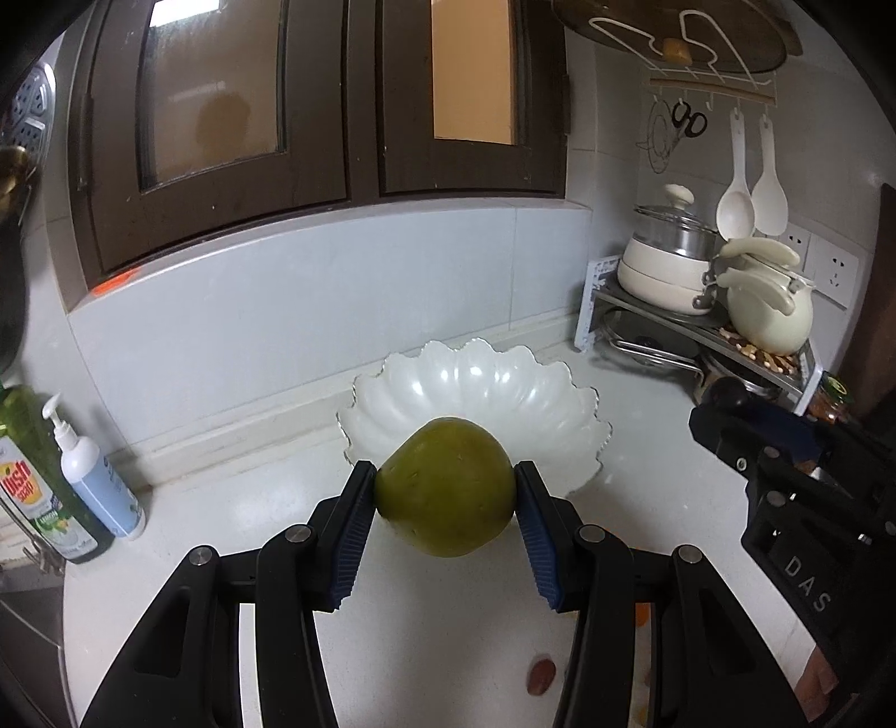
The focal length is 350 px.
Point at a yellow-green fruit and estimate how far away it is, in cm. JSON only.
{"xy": [446, 489], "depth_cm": 9.4}
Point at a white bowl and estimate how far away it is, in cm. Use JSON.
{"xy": [542, 418], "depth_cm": 40.9}
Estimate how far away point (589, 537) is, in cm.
6.9
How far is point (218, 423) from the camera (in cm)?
35.9
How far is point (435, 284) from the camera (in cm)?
43.8
